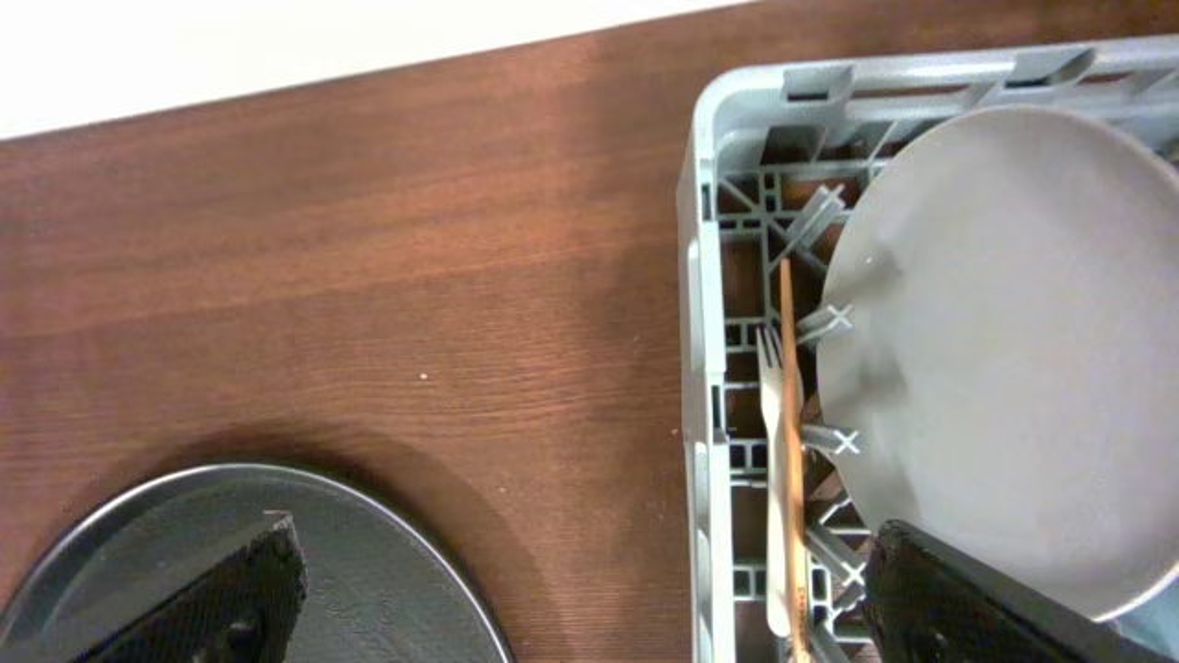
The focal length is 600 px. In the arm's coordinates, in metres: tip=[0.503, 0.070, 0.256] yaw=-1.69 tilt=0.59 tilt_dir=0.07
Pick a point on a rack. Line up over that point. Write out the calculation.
Rack: at (710, 277)
Where the gripper would land: (642, 452)
Error right in the image ≈ 0.034 m
Error up in the image ≈ 0.082 m
Image right, in the arm's axes = (cos(yaw), sin(yaw)) = (cos(-1.69), sin(-1.69)) = (-0.119, -0.993)
Image up, in the arm's axes = (-sin(yaw), cos(yaw)) = (0.993, -0.119)
Move = error right × image right + error up × image up = 0.034 × (-0.119, -0.993) + 0.082 × (0.993, -0.119) = (0.077, -0.044) m
Target = tip + move = (0.503, 0.070) + (0.077, -0.044) = (0.580, 0.026) m
Length of the move = √(0.077² + (-0.044)²) = 0.089 m
Lined up to begin with (within 0.02 m)? 0.089 ≥ 0.02, so no
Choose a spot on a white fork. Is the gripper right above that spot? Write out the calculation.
White fork: at (770, 483)
Where the gripper would land: (642, 452)
Error right in the image ≈ 0.069 m
Error up in the image ≈ -0.014 m
Image right, in the arm's axes = (cos(yaw), sin(yaw)) = (cos(-1.69), sin(-1.69)) = (-0.119, -0.993)
Image up, in the arm's axes = (-sin(yaw), cos(yaw)) = (0.993, -0.119)
Move = error right × image right + error up × image up = 0.069 × (-0.119, -0.993) + (-0.014) × (0.993, -0.119) = (-0.022, -0.067) m
Target = tip + move = (0.503, 0.070) + (-0.022, -0.067) = (0.481, 0.003) m
Length of the move = √((-0.022)² + (-0.067)²) = 0.071 m
Lined up (within 0.02 m)? 0.071 ≥ 0.02, so no
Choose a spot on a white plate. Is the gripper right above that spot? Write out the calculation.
White plate: at (1032, 369)
Where the gripper would land: (642, 452)
Error right in the image ≈ 0.148 m
Error up in the image ≈ 0.039 m
Image right, in the arm's axes = (cos(yaw), sin(yaw)) = (cos(-1.69), sin(-1.69)) = (-0.119, -0.993)
Image up, in the arm's axes = (-sin(yaw), cos(yaw)) = (0.993, -0.119)
Move = error right × image right + error up × image up = 0.148 × (-0.119, -0.993) + 0.039 × (0.993, -0.119) = (0.021, -0.152) m
Target = tip + move = (0.503, 0.070) + (0.021, -0.152) = (0.524, -0.082) m
Length of the move = √(0.021² + (-0.152)²) = 0.153 m
Lined up (within 0.02 m)? 0.153 ≥ 0.02, so no
